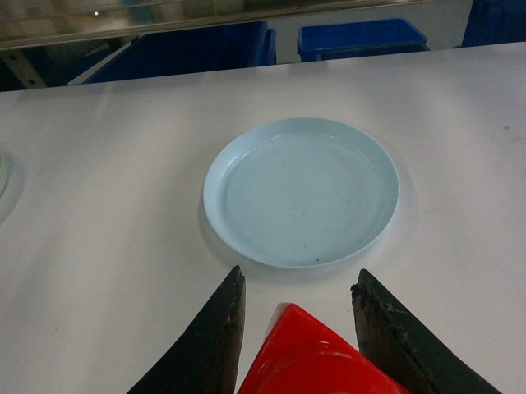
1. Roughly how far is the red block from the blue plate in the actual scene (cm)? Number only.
26
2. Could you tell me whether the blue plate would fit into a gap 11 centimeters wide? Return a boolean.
false
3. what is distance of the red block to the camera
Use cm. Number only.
7
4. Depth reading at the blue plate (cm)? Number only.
33
